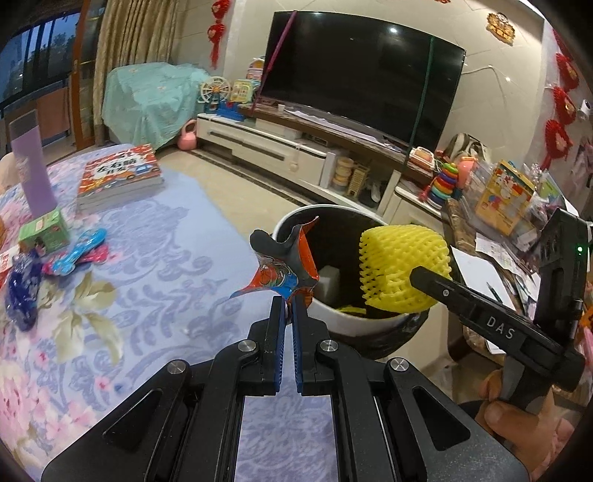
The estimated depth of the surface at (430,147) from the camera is 96.0 centimeters.
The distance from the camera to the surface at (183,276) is 22.1 centimeters.
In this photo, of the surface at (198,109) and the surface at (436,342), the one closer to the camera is the surface at (436,342).
